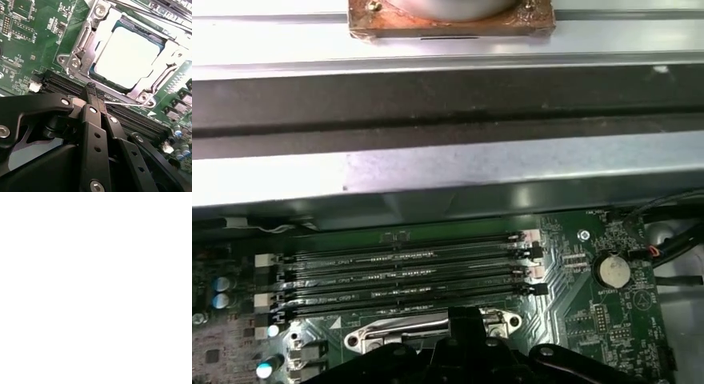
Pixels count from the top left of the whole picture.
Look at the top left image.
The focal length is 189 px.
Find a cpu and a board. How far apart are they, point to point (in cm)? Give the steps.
Cpu: pixel (129, 55), depth: about 14.9 cm
Board: pixel (21, 35), depth: about 16.3 cm
Difference in the image plane: about 9.3 cm
Depth difference = 16.3 - 14.9 = 1.4 cm
Total distance = sqrt(difference in the image plane^2 + depth difference^2) = sqrt(9.3^2 + 1.4^2) = 9.4 cm
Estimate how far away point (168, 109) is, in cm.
17.8
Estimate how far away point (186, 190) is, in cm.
8.7
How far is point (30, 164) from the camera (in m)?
0.07
